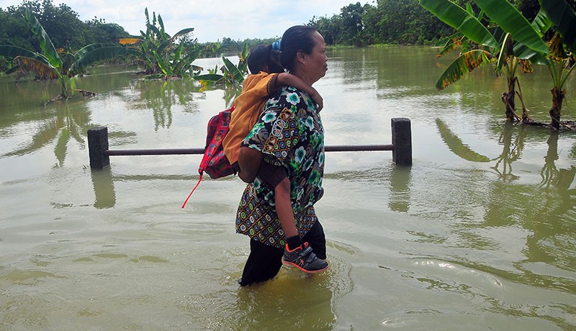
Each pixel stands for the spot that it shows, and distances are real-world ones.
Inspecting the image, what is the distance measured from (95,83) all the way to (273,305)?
24043mm

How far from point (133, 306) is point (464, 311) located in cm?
192

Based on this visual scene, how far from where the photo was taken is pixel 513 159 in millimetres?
6113

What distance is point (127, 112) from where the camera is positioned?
12.8m

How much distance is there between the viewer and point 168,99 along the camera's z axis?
51.1 feet

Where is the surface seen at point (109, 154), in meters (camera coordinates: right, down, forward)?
(-2.29, -0.14, 6.32)

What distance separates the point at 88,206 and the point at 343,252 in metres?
2.86

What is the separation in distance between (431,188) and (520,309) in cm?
240

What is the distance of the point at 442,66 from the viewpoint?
2058 centimetres

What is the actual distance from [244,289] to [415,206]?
7.04 ft

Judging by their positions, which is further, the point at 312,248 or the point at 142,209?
the point at 142,209

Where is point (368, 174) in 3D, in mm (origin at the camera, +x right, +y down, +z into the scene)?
(937, 105, 5773)

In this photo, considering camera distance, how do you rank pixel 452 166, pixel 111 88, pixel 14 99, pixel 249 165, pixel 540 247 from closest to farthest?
1. pixel 249 165
2. pixel 540 247
3. pixel 452 166
4. pixel 14 99
5. pixel 111 88

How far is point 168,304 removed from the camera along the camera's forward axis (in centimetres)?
297

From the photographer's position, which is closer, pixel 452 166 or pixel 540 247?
pixel 540 247

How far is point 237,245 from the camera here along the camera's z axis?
3803 mm

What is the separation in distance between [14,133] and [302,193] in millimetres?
9526

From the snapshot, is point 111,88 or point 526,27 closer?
point 526,27

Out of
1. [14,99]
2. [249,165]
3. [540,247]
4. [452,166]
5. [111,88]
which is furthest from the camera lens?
[111,88]

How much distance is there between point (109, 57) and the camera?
16.7 metres

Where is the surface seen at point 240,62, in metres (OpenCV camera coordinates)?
(-1.84, -4.00, 19.30)

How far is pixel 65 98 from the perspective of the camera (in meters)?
16.5

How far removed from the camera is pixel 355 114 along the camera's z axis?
10289 millimetres
